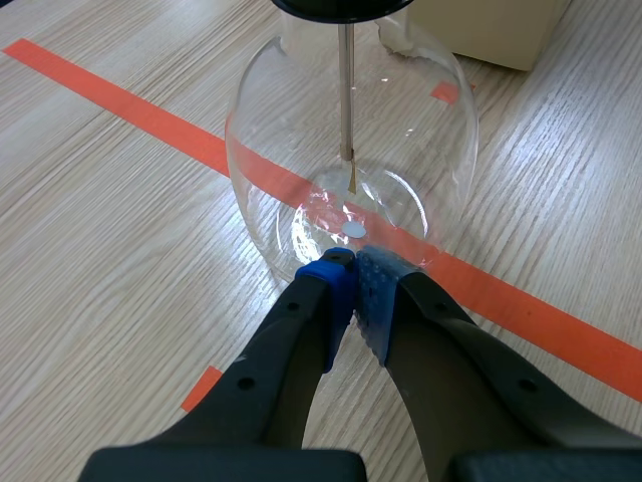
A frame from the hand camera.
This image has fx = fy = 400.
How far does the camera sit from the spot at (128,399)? Depth: 6.6 in.
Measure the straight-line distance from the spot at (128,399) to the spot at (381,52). I get 6.5 in.
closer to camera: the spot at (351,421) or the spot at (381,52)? It's the spot at (381,52).
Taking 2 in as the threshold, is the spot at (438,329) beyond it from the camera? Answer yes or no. yes
